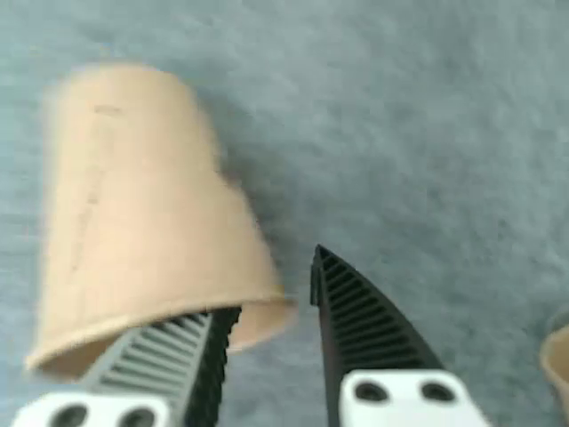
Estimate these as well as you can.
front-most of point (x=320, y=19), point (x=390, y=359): Point (x=390, y=359)
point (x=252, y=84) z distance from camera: 167 millimetres
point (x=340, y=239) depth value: 165 millimetres
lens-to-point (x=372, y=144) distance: 168 millimetres
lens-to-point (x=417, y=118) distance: 170 millimetres
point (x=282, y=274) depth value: 163 millimetres
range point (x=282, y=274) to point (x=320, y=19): 108 millimetres
